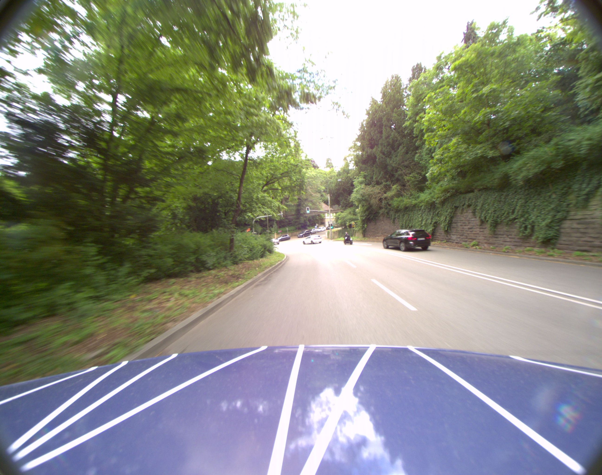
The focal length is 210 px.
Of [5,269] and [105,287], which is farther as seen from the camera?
[105,287]

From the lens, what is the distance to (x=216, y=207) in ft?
58.6

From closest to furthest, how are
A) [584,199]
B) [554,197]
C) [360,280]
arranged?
[360,280], [584,199], [554,197]

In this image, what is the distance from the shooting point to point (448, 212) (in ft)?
55.3

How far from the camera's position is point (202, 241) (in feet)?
32.4

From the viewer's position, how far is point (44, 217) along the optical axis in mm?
4694

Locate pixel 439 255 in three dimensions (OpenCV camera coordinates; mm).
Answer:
(8783, 992, 13545)

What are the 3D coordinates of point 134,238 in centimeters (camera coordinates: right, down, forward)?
(-496, -5, 625)

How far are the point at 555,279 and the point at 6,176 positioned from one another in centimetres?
1476

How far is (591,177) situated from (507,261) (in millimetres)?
4223

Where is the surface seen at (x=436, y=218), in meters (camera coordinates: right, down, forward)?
(11.71, -1.87, 18.37)

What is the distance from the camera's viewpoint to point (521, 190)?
36.2ft

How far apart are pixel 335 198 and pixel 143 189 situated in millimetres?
48080

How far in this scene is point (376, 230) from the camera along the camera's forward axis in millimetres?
29197

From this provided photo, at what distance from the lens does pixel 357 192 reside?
2835cm

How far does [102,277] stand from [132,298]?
1.07m

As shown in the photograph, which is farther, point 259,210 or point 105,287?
point 259,210

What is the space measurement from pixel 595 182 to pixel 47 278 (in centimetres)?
1717

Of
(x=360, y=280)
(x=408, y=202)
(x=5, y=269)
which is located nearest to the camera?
(x=5, y=269)

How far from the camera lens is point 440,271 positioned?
29.1 feet

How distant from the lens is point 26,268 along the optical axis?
11.1ft

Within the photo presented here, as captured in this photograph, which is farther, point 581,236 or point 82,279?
point 581,236

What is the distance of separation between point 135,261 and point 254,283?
3.64 metres
